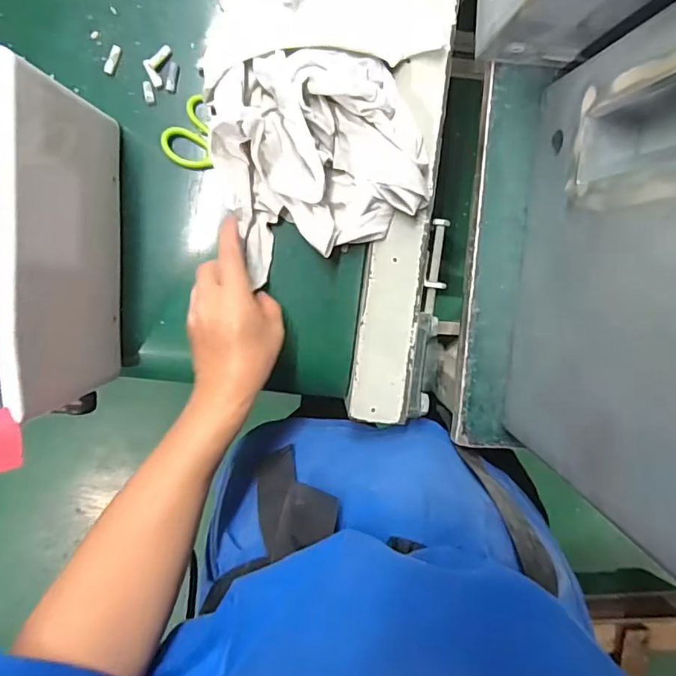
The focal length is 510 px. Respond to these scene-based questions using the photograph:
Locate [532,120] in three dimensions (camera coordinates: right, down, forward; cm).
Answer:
(17.2, -19.2, 42.2)

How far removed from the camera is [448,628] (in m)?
0.23

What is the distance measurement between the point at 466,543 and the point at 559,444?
95mm

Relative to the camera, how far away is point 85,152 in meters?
0.34

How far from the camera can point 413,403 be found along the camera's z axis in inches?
17.67

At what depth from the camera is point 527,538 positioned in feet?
1.21

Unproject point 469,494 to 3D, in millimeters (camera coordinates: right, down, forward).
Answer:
(99, 114, 392)

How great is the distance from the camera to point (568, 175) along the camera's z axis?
368 millimetres

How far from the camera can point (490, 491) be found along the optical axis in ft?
1.34

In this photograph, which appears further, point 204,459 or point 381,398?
point 381,398

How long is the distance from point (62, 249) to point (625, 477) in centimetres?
36.3

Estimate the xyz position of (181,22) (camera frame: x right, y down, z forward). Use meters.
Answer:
(-0.127, -0.257, 0.393)

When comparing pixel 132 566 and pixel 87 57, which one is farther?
pixel 87 57

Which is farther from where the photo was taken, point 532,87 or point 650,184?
point 532,87

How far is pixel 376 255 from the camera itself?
42.4 cm

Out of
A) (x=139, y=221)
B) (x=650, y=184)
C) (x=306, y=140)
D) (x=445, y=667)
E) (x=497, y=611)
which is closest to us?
(x=445, y=667)

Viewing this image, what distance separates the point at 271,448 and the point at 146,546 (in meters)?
0.17

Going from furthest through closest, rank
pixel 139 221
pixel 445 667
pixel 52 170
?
pixel 139 221, pixel 52 170, pixel 445 667

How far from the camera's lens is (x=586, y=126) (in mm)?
351

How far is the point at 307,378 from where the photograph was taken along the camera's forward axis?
0.45 metres

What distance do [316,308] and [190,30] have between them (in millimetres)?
251

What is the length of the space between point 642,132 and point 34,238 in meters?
0.41

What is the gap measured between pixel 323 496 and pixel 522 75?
0.38 metres
